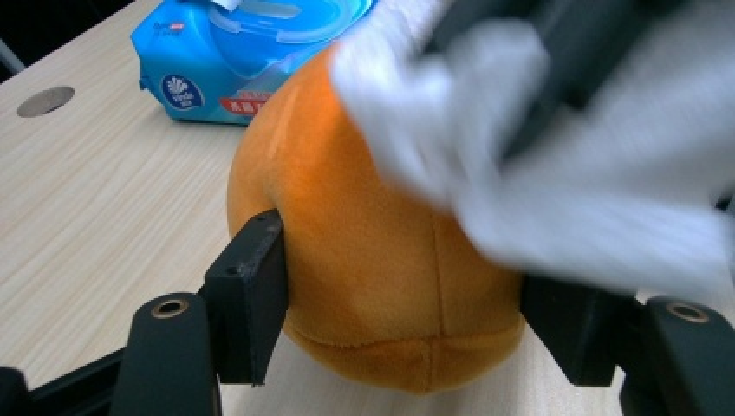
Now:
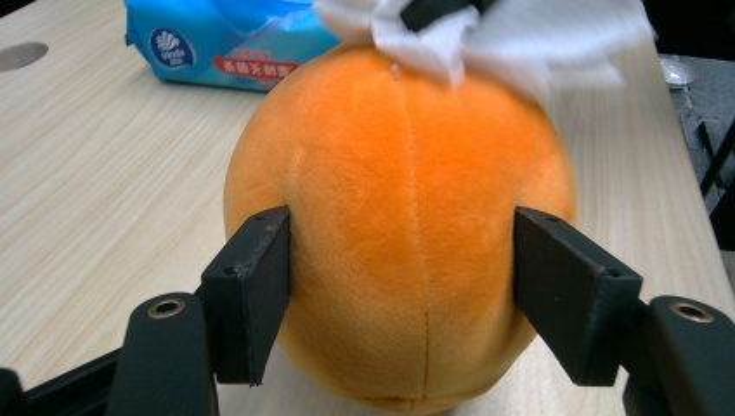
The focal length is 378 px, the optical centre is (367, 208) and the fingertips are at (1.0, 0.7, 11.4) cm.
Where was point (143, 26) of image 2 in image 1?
[154, 72]
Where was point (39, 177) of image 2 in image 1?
[63, 221]
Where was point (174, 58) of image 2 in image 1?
[184, 100]
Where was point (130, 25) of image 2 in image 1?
[143, 71]
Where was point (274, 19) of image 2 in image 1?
[274, 63]
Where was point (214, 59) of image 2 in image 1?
[220, 100]
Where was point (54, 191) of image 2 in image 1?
[76, 235]
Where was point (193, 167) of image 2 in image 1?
[203, 206]
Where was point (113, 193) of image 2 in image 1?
[129, 235]
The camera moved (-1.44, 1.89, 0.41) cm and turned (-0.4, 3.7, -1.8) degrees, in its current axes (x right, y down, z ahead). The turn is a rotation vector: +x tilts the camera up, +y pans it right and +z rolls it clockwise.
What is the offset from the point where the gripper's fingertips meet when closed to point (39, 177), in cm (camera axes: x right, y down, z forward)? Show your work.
Match in image 1: (63, 221)
Lens distortion: small
Corrected for the turn = (63, 221) rotated by (0.4, -3.7, 1.8) degrees = (20, 209)
Disparity in y = 209 - 177 = 32 px
Pixels from centre = 209 - 208 = 1 px
Depth = (focal length * move down - pixels from centre * move ahead) / disparity = (378 * 1.89 - 1 * 0.41) / 32 = (714.42 - 0.41) / 32 = 714.01 / 32 = 22.3 cm
Right of the camera: about -19.6 cm
Down from the camera: about -1.8 cm
From the fingertips = (right, down, depth) - fingertips = (-19.6, -1.8, 22.3) - (1.0, 0.7, 11.4) = (-20.6, -2.5, 10.9) cm
Would the fingertips close on that exact spot? no
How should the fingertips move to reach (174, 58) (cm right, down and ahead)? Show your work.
Match in image 1: (184, 100)
Lens distortion: small
Corrected for the turn = (184, 100) rotated by (0.4, -3.7, 1.8) degrees = (156, 87)
Disparity in y = 87 - 58 = 29 px
Pixels from centre = 87 - 208 = -121 px
Depth = (focal length * move down - pixels from centre * move ahead) / disparity = (378 * 1.89 - (-121) * 0.41) / 29 = (714.42 - (-49.61)) / 29 = 764.03 / 29 = 26.3 cm
Right of the camera: about -13.6 cm
Down from the camera: about -10.6 cm
From the fingertips = (right, down, depth) - fingertips = (-13.6, -10.6, 26.3) - (1.0, 0.7, 11.4) = (-14.6, -11.3, 14.9) cm
Would the fingertips close on that exact spot? no
